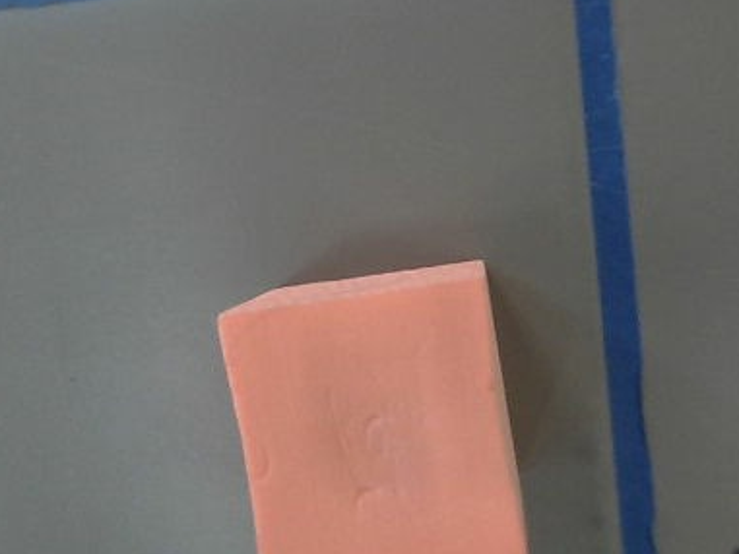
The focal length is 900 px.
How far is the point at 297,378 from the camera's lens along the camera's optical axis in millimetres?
194

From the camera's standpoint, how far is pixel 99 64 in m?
0.252

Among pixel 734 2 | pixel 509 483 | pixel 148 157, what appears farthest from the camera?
pixel 148 157

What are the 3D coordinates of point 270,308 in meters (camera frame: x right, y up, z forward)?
(-0.021, -0.007, 0.194)

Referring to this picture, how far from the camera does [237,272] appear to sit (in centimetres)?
25.4

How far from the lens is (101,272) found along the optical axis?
25.8cm

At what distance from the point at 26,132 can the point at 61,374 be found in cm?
7.0

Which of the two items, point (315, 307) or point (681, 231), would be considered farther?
point (681, 231)

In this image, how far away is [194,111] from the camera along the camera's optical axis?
250 millimetres

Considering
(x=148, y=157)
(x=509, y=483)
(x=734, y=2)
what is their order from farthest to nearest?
(x=148, y=157) > (x=734, y=2) > (x=509, y=483)

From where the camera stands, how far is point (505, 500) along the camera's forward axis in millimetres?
191

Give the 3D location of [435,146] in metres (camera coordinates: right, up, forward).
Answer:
(0.018, 0.036, 0.245)

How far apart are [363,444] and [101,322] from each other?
10.3 centimetres

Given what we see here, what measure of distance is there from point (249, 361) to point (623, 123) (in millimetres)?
119

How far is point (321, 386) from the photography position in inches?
7.62

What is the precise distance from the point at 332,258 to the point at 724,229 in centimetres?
10.6

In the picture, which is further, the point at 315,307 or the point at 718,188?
the point at 718,188

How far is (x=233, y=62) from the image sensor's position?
248 millimetres

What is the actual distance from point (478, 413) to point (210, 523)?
0.356ft

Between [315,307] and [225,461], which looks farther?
[225,461]

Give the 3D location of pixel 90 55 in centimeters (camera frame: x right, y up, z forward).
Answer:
(-7.8, 6.2, 25.2)

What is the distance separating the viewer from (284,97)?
0.247m
